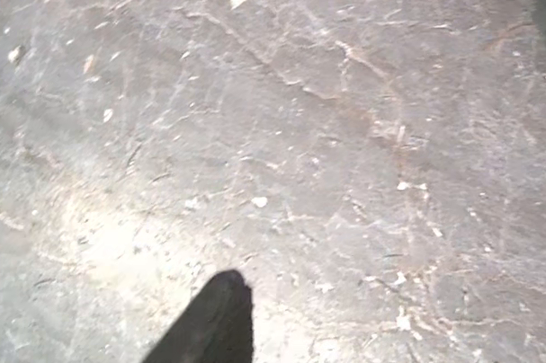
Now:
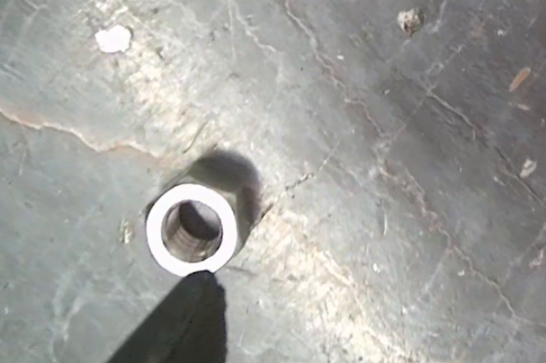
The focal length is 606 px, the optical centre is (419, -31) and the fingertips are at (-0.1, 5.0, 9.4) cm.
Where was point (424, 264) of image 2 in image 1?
[62, 198]
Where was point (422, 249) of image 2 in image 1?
[59, 189]
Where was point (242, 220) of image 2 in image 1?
out of view
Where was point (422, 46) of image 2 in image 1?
[27, 67]
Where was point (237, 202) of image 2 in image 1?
out of view
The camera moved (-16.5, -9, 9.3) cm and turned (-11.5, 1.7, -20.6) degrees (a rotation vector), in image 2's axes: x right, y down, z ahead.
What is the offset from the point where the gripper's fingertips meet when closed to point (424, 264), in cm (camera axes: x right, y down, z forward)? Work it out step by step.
In image 1: (62, 198)
Lens distortion: small
With the camera's turn undone = (62, 198) rotated by (11.5, -1.7, 20.6) degrees = (14, -66)
Shift in x = 14 - 424 = -410 px
Pixels from centre = 14 - 419 = -405 px
Depth = (focal length * move right - pixels from centre * move ahead) / shift = (606 * (-16.5) - (-405) * 9.3) / (-410) = (-9999 - (-3766.5)) / (-410) = -6232.5 / (-410) = 15.2 cm
Right of the camera ≈ 0.1 cm
Down from the camera ≈ 6.9 cm
Offset = (right, down, depth) - fingertips = (0.1, 6.9, 15.2) - (-0.1, 5.0, 9.4) = (0.2, 1.9, 5.8) cm
Would the fingertips close on that exact spot? no
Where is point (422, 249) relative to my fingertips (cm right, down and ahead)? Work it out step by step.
In image 1: (59, 189)
Lens distortion: small
With the camera's turn undone = (59, 189) rotated by (11.5, -1.7, 20.6) degrees = (13, -75)
Shift in x = 13 - 422 = -409 px
Pixels from centre = 13 - 419 = -406 px
Depth = (focal length * move right - pixels from centre * move ahead) / shift = (606 * (-16.5) - (-406) * 9.3) / (-409) = (-9999 - (-3775.8)) / (-409) = -6223.2 / (-409) = 15.2 cm
Right of the camera ≈ 0.1 cm
Down from the camera ≈ 6.6 cm
Offset = (right, down, depth) - fingertips = (0.1, 6.6, 15.2) - (-0.1, 5.0, 9.4) = (0.2, 1.6, 5.8) cm
Would the fingertips close on that exact spot? no
